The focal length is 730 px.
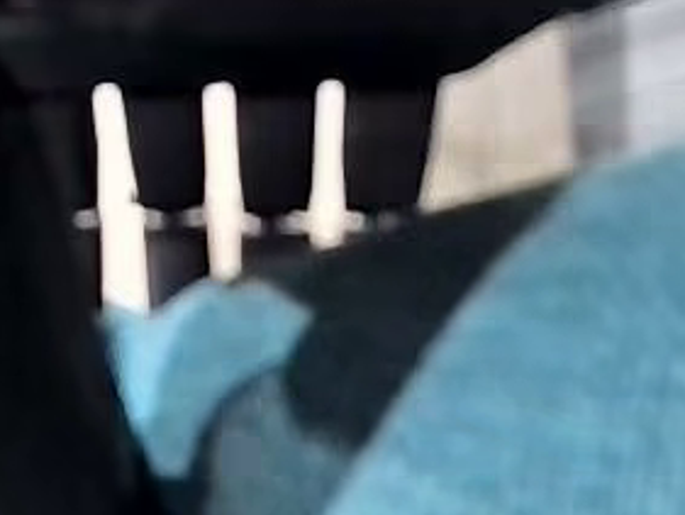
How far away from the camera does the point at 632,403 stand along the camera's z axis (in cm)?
7.9

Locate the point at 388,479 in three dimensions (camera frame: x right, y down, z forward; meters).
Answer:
(0.005, 0.026, 0.088)

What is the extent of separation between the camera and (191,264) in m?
0.14

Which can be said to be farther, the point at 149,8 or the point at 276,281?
the point at 276,281

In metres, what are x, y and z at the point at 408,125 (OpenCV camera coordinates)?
(0.011, -0.023, 0.129)

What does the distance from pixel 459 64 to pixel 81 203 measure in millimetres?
66

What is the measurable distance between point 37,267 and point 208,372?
38 millimetres

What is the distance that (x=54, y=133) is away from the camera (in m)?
0.11

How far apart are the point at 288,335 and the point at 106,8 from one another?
0.05 metres

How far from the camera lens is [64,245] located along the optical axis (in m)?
0.07

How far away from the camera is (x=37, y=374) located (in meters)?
0.07

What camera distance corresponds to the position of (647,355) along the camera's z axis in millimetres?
81

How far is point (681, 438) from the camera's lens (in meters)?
0.08

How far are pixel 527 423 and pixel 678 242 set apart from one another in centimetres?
2.6

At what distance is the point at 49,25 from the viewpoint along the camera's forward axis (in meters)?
0.06

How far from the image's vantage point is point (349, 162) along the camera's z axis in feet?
0.45

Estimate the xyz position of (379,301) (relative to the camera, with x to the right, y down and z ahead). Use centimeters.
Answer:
(0.4, 0.5, 9.4)

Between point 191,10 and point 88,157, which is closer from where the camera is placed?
point 191,10

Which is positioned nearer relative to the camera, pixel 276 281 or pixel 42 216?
pixel 42 216

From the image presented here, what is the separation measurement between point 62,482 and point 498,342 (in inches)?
1.99

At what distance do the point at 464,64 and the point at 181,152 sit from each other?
60 millimetres
